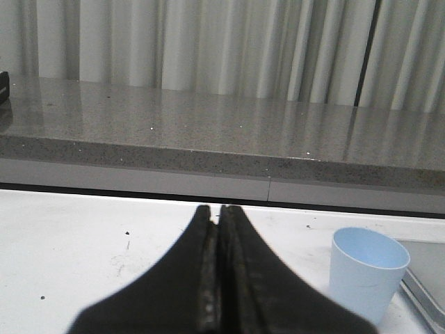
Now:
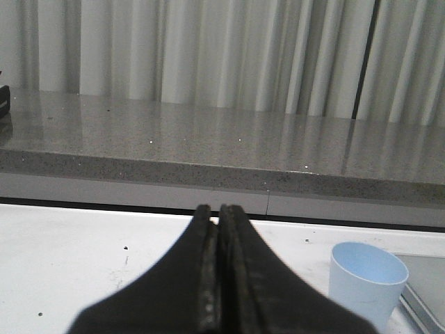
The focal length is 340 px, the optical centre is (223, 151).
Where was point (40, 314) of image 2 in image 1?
[43, 297]
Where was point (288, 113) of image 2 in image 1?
[289, 100]
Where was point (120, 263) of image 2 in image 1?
[122, 248]
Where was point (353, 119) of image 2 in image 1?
[355, 106]
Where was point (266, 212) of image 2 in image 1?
[267, 198]
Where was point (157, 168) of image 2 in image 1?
[158, 154]
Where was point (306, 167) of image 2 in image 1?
[307, 153]
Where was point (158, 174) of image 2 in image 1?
[158, 160]
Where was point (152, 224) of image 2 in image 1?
[153, 210]
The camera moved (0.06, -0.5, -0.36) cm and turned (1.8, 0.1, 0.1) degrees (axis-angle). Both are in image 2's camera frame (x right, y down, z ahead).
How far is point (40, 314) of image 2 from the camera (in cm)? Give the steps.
In image 1: (43, 297)
Lens distortion: small
Without the rotation = (43, 297) rotated by (-1.8, -0.1, -0.1) degrees = (40, 310)
Disparity in y = 310 - 314 = -4 px, too small to triangulate
Estimated depth ≈ 35.5 cm
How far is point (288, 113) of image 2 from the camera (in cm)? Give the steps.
In image 1: (289, 100)
Lens distortion: small
Without the rotation = (289, 100) rotated by (-1.8, -0.1, -0.1) degrees = (288, 111)
Disparity in y = 111 - 113 = -2 px, too small to triangulate
Estimated depth ≈ 107.4 cm
